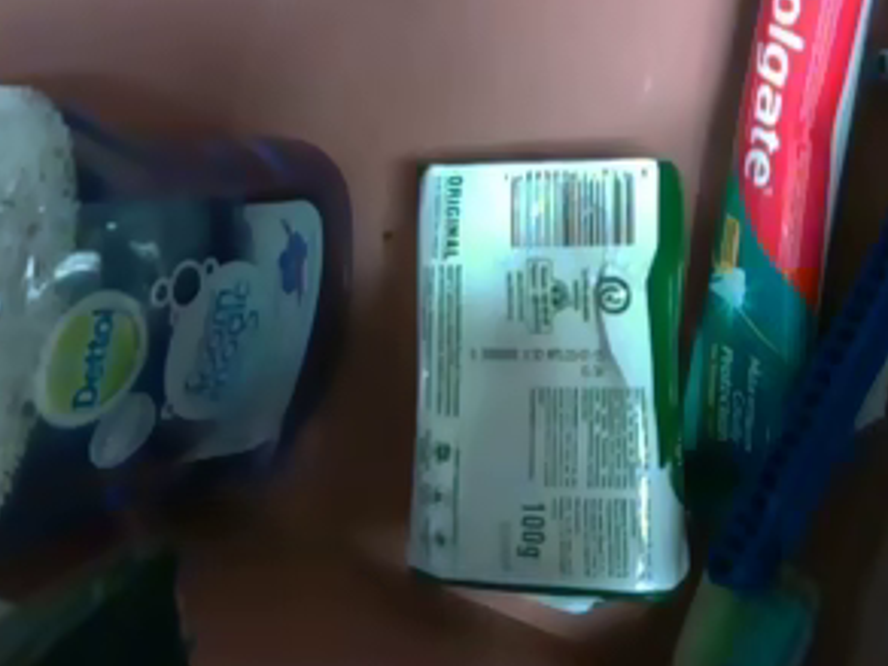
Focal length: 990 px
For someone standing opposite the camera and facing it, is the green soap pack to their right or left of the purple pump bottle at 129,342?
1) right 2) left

2

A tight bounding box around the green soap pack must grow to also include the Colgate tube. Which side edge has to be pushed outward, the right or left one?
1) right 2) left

1

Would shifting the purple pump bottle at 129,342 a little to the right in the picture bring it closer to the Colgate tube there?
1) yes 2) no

1

